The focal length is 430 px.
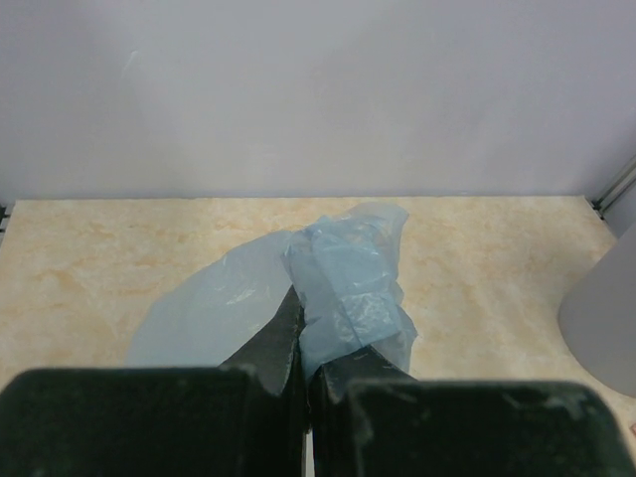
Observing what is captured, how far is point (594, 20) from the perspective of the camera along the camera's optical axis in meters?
0.62

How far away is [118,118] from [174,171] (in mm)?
121

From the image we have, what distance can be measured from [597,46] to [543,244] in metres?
0.35

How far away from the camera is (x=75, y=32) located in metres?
0.51

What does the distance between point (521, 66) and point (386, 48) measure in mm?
227

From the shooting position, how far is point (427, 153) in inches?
30.32

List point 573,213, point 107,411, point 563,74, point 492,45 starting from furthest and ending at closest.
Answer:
point 573,213 → point 563,74 → point 492,45 → point 107,411

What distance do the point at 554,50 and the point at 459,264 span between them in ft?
1.20

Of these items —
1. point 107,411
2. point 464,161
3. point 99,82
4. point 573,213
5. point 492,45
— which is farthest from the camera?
point 573,213

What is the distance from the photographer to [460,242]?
2.596ft

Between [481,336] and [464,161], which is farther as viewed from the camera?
[464,161]

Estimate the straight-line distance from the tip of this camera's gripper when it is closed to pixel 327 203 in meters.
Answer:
0.65

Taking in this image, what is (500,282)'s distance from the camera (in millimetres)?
747

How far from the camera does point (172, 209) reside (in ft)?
2.37

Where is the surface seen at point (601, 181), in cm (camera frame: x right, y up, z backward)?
(61.0, 12.3, -92.8)

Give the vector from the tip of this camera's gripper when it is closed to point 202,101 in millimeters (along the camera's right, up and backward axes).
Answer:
(-164, 216, -463)

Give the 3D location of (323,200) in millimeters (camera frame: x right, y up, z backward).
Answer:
(9, 71, -798)

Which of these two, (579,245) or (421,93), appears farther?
(579,245)

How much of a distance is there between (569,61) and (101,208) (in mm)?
783

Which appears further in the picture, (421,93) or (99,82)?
(421,93)

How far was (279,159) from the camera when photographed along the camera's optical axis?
2.360ft

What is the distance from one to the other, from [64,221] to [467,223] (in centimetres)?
70.8

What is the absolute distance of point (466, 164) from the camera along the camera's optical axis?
810mm

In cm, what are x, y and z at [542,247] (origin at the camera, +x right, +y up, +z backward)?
(42.5, -1.8, -81.9)

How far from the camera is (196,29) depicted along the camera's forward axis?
0.53 m

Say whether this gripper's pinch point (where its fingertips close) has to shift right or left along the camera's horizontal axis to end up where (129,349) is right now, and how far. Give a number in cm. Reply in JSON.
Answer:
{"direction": "left", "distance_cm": 24.5}

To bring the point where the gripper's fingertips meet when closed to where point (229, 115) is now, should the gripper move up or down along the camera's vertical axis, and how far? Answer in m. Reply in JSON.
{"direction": "up", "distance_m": 0.203}
